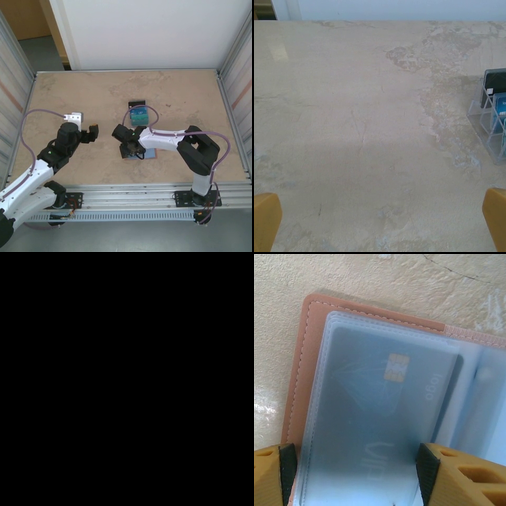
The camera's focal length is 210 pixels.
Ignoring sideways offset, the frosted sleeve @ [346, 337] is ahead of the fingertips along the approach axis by 1.6 centimeters.
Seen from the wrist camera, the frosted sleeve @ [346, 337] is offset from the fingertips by 0.4 centimeters left.
